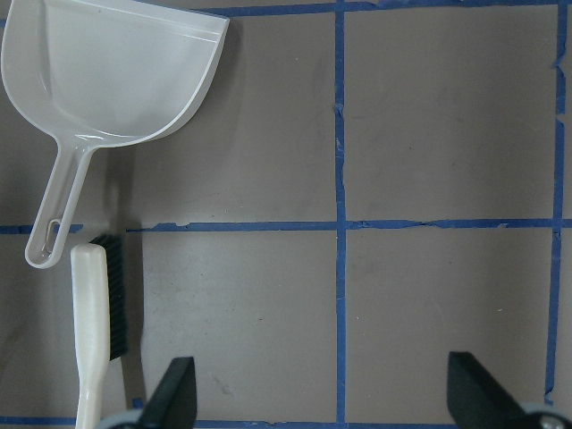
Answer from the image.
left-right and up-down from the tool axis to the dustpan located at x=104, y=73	22.0 centimeters left, then 18.1 centimeters up
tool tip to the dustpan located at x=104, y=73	43.6 centimeters
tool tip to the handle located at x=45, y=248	35.0 centimeters
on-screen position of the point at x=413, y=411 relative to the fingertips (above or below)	below
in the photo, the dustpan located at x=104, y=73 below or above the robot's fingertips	above
